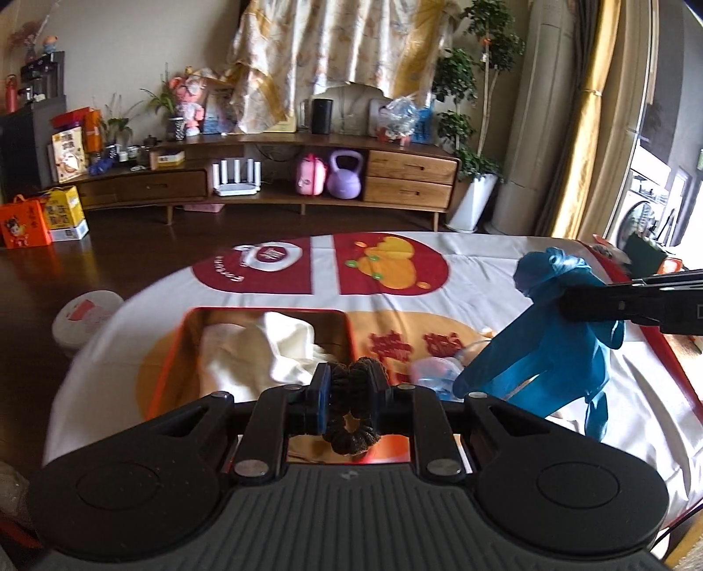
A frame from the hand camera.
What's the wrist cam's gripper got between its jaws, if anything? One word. Scrunchie
If I drew a straight line from the blue glove at pixel (554, 343) to the wooden sideboard at pixel (273, 176), how long would it be? A rough figure will do. Say it as you would aloud. One hundred ninety-four centimetres.
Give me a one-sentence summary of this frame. A black gripper holds a dark ring-shaped item over a table with a white cloth and a tray, while another arm holds blue fabric at the right and a wooden sideboard stands behind.
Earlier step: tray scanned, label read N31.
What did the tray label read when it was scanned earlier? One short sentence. The tray label read N31.
the depth at pixel (416, 78)? A rough figure will do. Say it as you would aloud. One hundred fifty-four centimetres.
hey which is further back, the spot at pixel (433, 374) or pixel (368, 211) Pixel (368, 211).
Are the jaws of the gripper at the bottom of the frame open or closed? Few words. Mostly closed, around an item
Give me the depth of pixel (320, 321). A rough figure will do. Say it as you would aloud. Thirty-seven centimetres.
